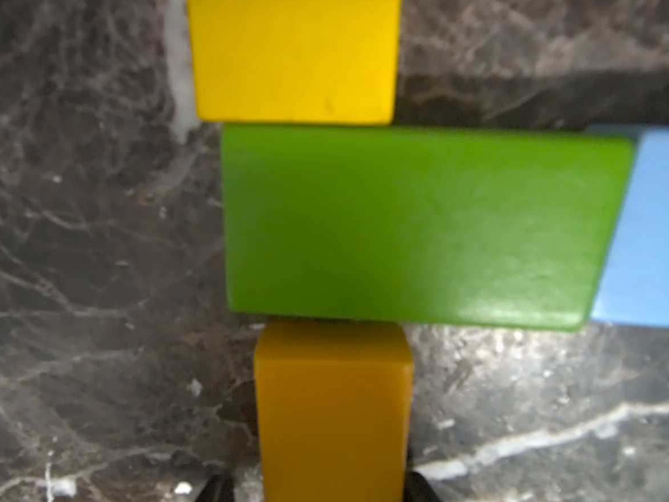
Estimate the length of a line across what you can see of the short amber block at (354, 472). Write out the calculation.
Actual size: about 2.9 cm
Endpoints: (262, 472), (404, 472)
Size in pixels = 404 - 262 = 142 px
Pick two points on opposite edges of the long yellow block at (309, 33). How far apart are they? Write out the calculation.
Actual size: about 2.9 cm
Endpoints: (190, 33), (399, 33)
Size in pixels = 399 - 190 = 209 px
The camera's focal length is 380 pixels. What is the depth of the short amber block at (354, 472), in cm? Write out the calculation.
Distance = focal length * actual size / size in pixels = 380 * 2.9 / 142 = 7.8 cm
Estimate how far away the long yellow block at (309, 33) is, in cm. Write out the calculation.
Distance = focal length * actual size / size in pixels = 380 * 2.9 / 209 = 5.3 cm
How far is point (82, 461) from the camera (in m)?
0.102
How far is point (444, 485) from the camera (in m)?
0.095
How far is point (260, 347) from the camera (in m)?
0.071
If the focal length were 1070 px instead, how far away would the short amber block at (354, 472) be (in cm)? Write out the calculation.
Distance = focal length * actual size / size in pixels = 1070 * 2.9 / 142 = 21.9 cm
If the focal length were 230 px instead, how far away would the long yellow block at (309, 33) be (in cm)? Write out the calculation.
Distance = focal length * actual size / size in pixels = 230 * 2.9 / 209 = 3.2 cm
